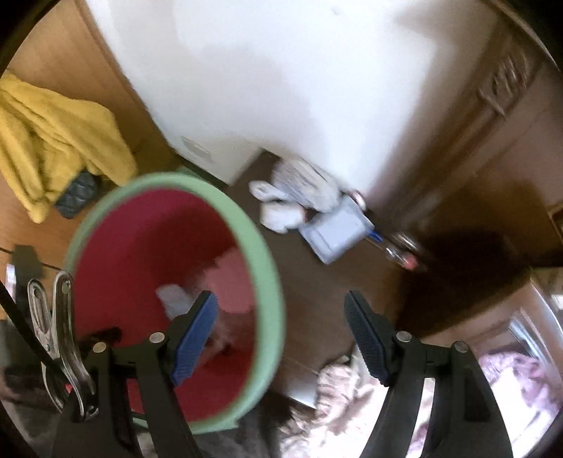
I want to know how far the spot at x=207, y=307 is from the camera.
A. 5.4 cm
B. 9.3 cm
B
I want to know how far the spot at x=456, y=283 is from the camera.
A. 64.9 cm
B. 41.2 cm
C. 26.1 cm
C
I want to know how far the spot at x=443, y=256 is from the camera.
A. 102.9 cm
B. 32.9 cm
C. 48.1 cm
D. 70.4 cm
B
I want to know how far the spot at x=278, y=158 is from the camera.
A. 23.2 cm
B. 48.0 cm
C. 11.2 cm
B
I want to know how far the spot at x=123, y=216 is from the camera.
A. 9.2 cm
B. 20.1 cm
B
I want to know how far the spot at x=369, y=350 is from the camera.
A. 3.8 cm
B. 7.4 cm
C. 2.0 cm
B
